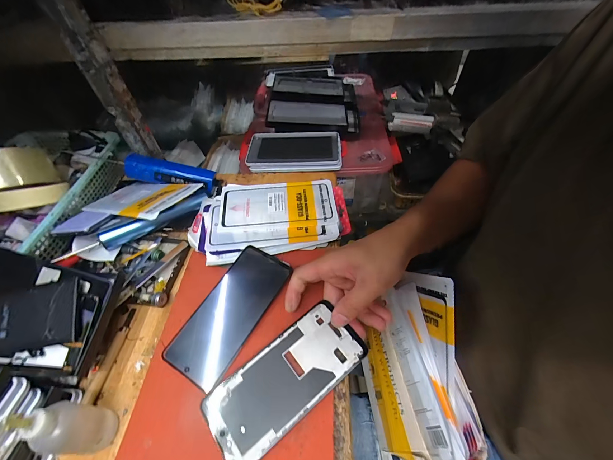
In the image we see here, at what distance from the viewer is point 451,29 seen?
31.0 centimetres

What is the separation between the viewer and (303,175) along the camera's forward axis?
0.493 m

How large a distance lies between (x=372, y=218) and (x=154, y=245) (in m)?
0.464

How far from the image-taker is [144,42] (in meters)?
0.334

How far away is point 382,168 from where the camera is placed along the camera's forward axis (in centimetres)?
53.1

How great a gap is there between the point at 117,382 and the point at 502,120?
518 mm

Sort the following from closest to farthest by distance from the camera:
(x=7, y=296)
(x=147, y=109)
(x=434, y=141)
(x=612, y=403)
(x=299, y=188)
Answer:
1. (x=612, y=403)
2. (x=7, y=296)
3. (x=299, y=188)
4. (x=434, y=141)
5. (x=147, y=109)

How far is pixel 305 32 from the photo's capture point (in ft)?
1.042

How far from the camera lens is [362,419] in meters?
0.371

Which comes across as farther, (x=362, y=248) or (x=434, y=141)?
(x=434, y=141)

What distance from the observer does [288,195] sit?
429mm

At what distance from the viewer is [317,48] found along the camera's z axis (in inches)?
13.44

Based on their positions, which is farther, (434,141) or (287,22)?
(434,141)

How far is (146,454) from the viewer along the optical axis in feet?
0.849

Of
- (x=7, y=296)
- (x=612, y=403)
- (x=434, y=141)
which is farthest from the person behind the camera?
(x=434, y=141)

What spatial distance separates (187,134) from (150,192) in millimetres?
389

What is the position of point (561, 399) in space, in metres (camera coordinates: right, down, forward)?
(0.226, 0.150, 0.245)

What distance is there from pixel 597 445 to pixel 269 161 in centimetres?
52.4

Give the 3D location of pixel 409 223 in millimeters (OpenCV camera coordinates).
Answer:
(117, -8, 315)

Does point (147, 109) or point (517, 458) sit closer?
point (517, 458)

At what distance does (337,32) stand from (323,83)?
1.183 ft

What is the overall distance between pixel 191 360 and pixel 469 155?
17.39 inches

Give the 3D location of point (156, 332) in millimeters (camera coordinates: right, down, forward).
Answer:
(-180, 124, 333)
